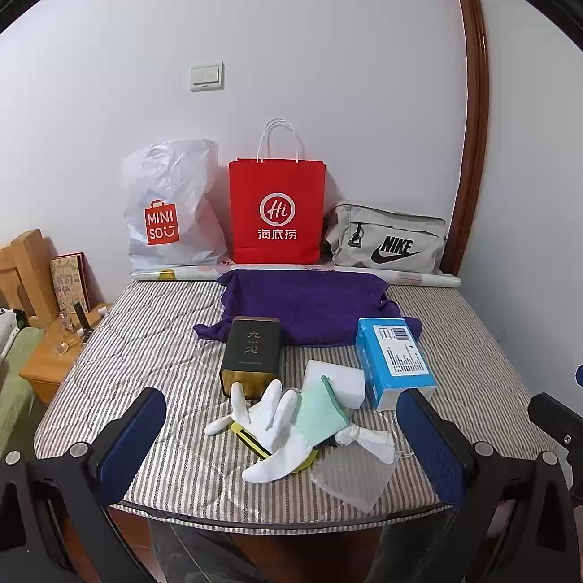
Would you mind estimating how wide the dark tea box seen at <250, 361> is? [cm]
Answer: Around 7.7 cm across.
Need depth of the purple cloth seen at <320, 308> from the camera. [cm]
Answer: That's 57.4 cm.
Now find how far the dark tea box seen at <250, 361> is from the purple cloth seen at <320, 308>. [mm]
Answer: Looks like 252 mm.
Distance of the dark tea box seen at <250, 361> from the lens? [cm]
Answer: Looks like 36.6 cm.
